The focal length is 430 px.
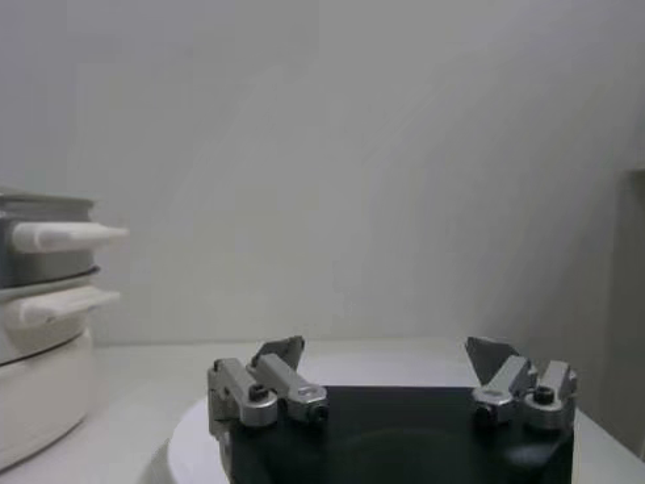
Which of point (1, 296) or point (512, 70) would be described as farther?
point (512, 70)

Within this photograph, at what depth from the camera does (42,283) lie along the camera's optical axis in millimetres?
377

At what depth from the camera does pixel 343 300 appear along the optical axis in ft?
2.34

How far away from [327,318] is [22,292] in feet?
1.44

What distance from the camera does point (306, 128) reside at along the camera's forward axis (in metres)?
0.70

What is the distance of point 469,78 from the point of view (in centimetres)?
69.2

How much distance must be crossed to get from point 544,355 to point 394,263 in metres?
0.32

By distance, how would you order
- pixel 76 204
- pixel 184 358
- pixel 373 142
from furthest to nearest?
1. pixel 373 142
2. pixel 184 358
3. pixel 76 204

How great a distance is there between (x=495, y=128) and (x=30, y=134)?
746 millimetres

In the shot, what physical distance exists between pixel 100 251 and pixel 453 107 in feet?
2.02

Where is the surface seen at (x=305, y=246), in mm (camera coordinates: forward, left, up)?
(709, 26, -8)

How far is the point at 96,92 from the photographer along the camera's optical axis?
27.96 inches

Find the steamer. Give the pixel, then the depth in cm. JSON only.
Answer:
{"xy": [7, 329], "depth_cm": 35.8}

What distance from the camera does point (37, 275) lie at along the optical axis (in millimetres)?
373

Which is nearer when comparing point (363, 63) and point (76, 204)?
point (76, 204)

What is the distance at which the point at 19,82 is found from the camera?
71.5 centimetres

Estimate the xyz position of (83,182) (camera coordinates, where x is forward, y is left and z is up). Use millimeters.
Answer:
(717, 374, 94)

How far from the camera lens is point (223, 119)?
2.307ft
